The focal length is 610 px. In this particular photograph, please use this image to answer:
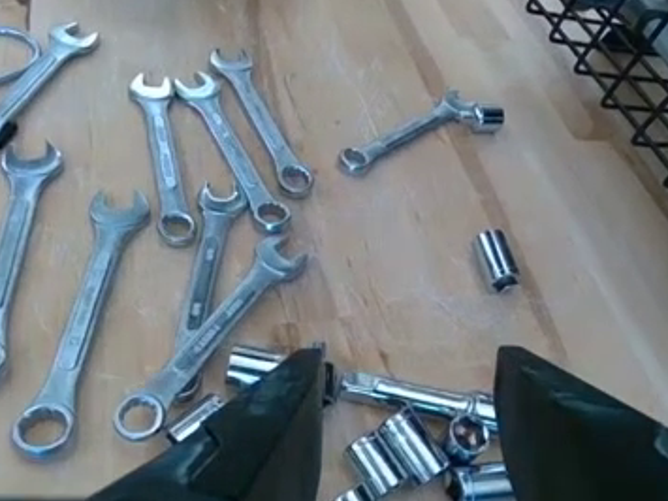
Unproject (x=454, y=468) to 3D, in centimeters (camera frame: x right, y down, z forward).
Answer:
(4.4, 7.9, 21.6)

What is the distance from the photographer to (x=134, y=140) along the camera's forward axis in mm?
296

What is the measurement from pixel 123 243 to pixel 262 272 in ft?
0.195

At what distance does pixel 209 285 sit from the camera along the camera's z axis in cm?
25.1

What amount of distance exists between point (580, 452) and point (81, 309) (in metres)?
0.202

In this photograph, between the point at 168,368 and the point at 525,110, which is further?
the point at 525,110

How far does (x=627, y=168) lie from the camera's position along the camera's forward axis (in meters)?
0.364

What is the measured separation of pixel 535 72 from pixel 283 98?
183 millimetres

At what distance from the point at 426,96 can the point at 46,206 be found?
0.718 feet

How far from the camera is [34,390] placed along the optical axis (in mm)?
213

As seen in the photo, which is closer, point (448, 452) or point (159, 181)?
point (448, 452)

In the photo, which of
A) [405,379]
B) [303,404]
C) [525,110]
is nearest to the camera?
[303,404]

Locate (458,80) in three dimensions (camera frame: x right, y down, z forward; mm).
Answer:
(79, -107, 385)

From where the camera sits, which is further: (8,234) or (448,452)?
(8,234)

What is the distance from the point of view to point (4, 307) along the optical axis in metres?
0.227

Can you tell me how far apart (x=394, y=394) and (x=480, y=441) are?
0.036m

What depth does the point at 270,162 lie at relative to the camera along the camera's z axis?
306mm

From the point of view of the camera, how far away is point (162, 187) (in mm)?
278

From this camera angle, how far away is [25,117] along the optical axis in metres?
0.291

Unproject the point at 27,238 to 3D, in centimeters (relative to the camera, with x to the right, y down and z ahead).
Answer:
(-12.4, -0.5, 24.9)

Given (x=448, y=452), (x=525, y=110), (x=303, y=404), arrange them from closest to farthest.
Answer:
(x=303, y=404) < (x=448, y=452) < (x=525, y=110)

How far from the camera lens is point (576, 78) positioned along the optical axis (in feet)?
1.363

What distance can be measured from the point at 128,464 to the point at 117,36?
0.784ft
